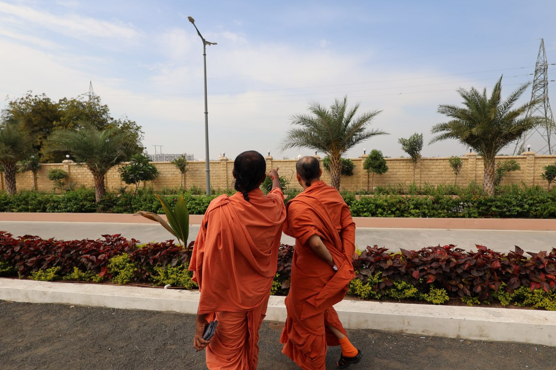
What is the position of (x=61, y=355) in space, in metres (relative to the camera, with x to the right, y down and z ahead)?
(-1.65, 1.30, 2.49)

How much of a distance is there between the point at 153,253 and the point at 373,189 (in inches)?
607

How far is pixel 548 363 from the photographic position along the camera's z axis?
2264 millimetres

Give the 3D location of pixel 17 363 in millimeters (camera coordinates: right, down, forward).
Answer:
(-1895, 1305, 2378)

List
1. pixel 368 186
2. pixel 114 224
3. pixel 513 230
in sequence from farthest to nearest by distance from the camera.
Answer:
1. pixel 368 186
2. pixel 114 224
3. pixel 513 230

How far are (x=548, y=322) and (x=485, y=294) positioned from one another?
20.1 inches

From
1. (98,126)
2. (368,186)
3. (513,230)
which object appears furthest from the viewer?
(98,126)

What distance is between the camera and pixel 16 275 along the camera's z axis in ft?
13.3

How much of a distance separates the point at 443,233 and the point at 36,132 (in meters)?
28.5

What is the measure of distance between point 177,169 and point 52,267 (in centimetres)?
1685

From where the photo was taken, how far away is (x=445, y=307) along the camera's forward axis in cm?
278

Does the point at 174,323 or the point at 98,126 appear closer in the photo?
the point at 174,323

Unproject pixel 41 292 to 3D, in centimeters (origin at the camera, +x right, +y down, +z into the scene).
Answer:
(-245, 112, 340)

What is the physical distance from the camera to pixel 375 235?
7.33 meters

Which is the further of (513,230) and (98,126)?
(98,126)

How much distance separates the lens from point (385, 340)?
2611 millimetres

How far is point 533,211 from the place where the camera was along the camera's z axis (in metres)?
7.92

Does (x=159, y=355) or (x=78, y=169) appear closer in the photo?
(x=159, y=355)

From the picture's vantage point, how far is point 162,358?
2.43 m

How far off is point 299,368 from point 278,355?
21 centimetres

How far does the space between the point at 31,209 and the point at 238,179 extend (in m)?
12.3

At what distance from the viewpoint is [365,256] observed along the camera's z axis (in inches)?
130

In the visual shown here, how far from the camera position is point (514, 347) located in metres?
2.46
